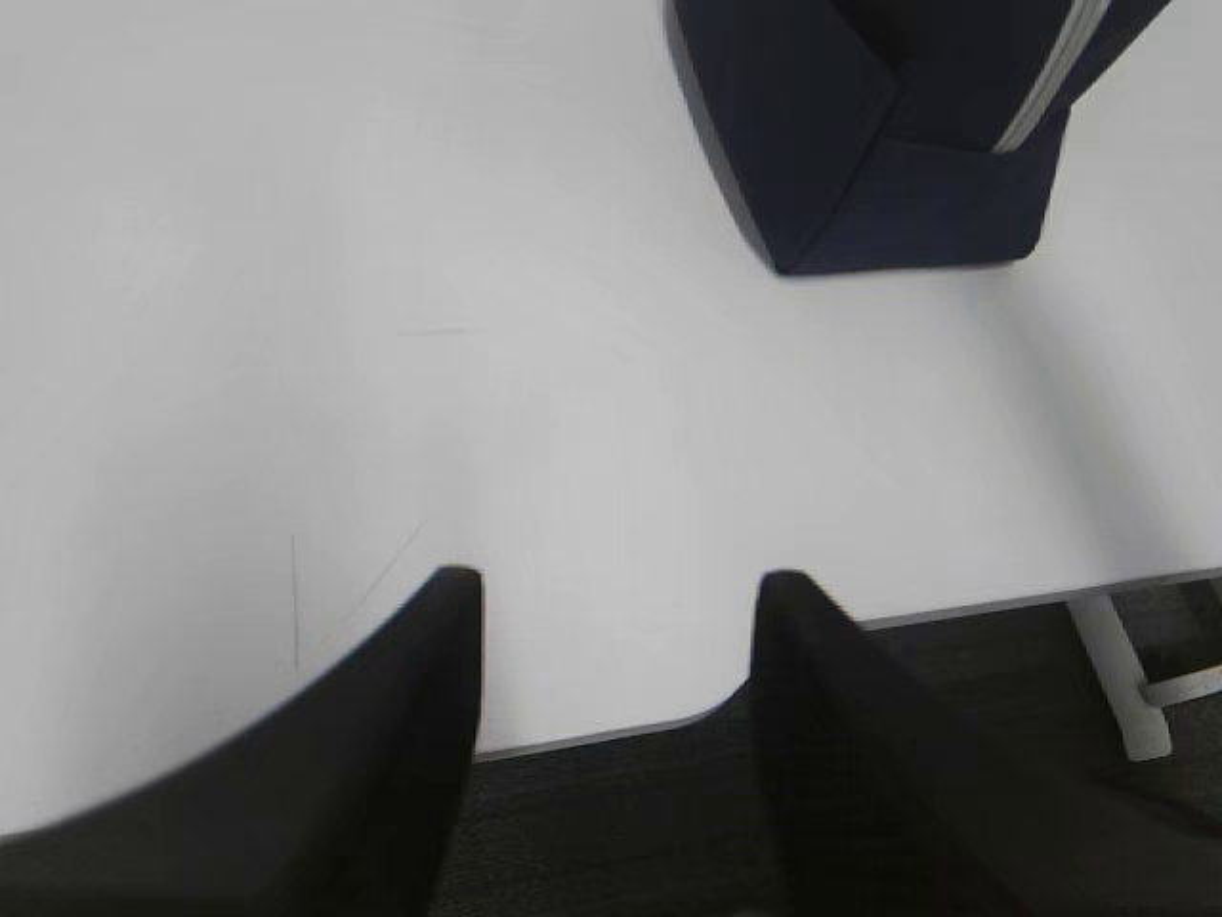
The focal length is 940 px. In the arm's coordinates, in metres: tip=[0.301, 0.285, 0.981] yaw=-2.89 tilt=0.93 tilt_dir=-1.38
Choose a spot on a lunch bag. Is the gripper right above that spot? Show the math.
Lunch bag: at (860, 134)
Spot straight below the gripper: (563, 889)
Offset right in the image: about 0.108 m
Offset up in the image: about 0.269 m
Image right, in the arm's axes = (cos(yaw), sin(yaw)) = (cos(-2.89), sin(-2.89)) = (-0.969, -0.249)
Image up, in the arm's axes = (-sin(yaw), cos(yaw)) = (0.249, -0.969)
Move = offset right * image right + offset up * image up = 0.108 * (-0.969, -0.249) + 0.269 * (0.249, -0.969) = (-0.038, -0.288) m
Target = tip + move = (0.301, 0.285) + (-0.038, -0.288) = (0.263, -0.003) m
Distance to move = sqrt((-0.038)^2 + (-0.288)^2) = 0.290 m
Lined up (within 0.02 m)? 0.290 >= 0.02, so no
